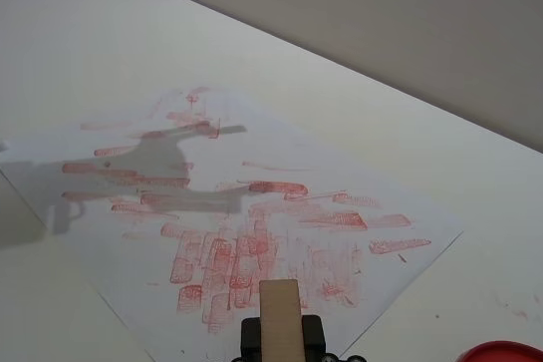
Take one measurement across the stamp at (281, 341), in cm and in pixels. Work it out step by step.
Real size: about 1.7 cm
Edge pixels: (260, 343), (302, 341)
Apparent size = sqrt((302 - 260)^2 + (343 - 341)^2) = 42 px
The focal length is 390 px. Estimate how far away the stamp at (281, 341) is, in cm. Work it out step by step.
Distance = focal length * real size / apparent size = 390 * 1.7 / 42 = 15.8 cm
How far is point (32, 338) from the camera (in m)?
0.19
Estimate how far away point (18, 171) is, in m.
0.28
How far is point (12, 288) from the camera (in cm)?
20.9
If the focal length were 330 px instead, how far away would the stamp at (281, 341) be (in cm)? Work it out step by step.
Distance = focal length * real size / apparent size = 330 * 1.7 / 42 = 13.4 cm
